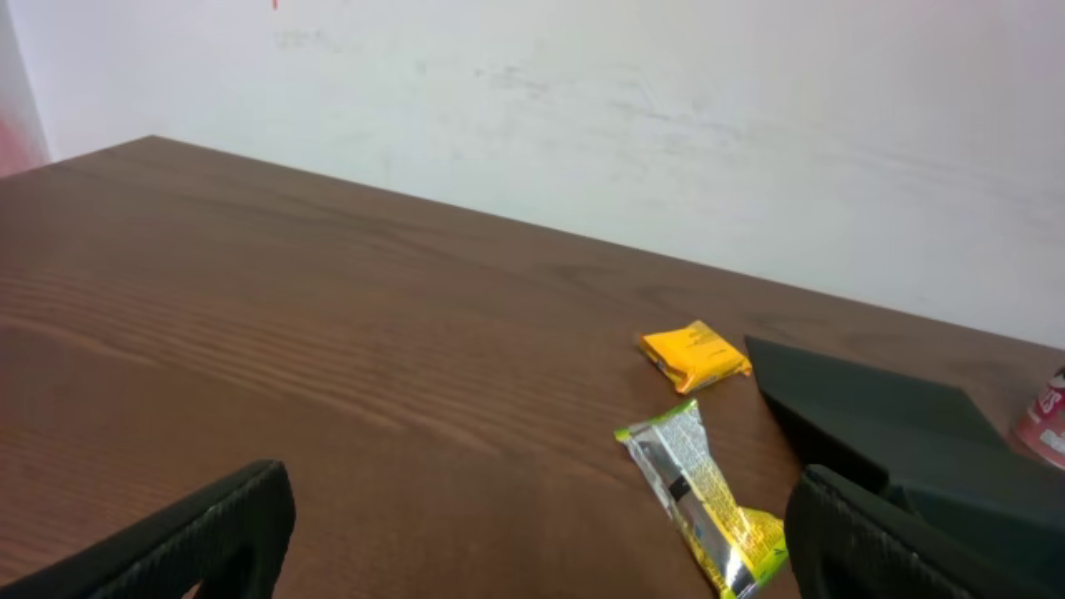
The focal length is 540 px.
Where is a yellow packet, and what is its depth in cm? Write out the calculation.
Pixel: (689, 351)
Opposite edges: (686, 326), (704, 385)
Size in the image = sqrt((704 - 686)**2 + (385 - 326)**2) = 62 px
Actual size ~ 5.0 cm
Depth = focal length * actual size / size in the image = 540 * 5.0 / 62 = 43.5 cm
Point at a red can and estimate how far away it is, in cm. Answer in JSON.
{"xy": [1040, 425], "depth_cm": 42.2}
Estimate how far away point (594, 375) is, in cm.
40.6
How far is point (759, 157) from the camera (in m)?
0.578
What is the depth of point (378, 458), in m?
0.303
